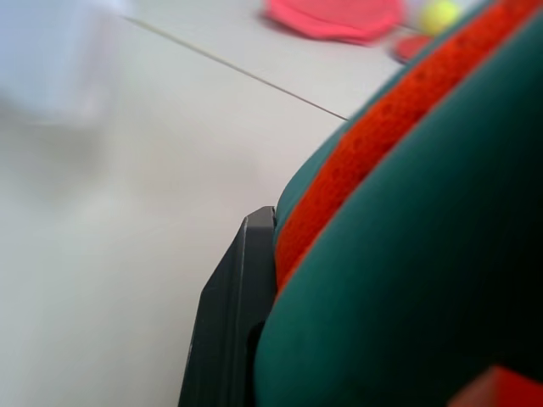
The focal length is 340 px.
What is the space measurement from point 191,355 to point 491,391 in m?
0.048

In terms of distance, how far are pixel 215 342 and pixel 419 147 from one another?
49mm

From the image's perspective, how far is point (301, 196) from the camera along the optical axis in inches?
2.68

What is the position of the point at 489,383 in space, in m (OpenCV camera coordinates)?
(0.035, 0.028, 0.051)

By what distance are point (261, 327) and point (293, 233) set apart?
1.9 cm

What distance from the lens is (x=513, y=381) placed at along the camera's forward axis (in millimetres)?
50

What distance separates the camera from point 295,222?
67mm

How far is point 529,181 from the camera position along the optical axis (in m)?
0.049

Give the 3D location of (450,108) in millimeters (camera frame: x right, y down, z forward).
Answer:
(31, -16, 56)

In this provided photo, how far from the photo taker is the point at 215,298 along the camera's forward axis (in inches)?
2.50

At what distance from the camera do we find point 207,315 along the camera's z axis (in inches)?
2.42

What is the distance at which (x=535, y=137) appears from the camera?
4.8cm

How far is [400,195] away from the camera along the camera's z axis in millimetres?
55

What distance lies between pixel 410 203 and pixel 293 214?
2.3 cm

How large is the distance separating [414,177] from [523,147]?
1.6cm

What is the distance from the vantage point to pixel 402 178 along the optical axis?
0.184ft

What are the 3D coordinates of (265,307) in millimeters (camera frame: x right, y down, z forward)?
(0, 19, 60)
